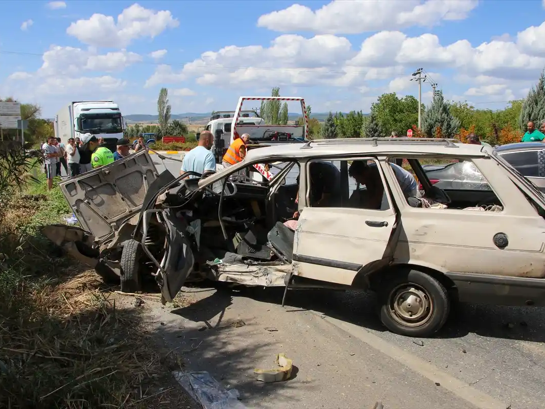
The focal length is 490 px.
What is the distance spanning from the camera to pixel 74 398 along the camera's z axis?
304 centimetres

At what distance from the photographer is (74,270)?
6.02 meters

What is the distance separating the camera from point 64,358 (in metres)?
3.39

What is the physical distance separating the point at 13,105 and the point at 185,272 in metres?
4.53

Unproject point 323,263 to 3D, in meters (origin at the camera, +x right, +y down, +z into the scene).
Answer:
(0.45, 0.53, 4.36)

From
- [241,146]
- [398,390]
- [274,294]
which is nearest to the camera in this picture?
[398,390]

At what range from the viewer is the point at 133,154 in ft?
22.7

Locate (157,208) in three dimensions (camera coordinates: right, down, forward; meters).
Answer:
(-1.27, 0.04, 5.39)

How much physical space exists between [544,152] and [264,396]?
633cm

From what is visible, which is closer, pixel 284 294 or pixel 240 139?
pixel 284 294

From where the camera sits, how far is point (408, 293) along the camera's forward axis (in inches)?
170

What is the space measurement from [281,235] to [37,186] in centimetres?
947

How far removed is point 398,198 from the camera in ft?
14.2

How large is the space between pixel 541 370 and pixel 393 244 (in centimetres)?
148

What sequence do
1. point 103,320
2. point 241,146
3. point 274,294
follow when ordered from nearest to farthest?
point 103,320 < point 274,294 < point 241,146

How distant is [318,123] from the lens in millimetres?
58145

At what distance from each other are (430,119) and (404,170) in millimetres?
29627

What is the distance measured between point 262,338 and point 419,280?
1.47 meters

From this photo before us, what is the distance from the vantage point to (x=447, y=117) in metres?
32.5

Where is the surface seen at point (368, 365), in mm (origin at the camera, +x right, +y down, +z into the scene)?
(759, 1280, 3863)

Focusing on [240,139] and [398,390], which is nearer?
[398,390]

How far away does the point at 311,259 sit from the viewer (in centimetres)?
442
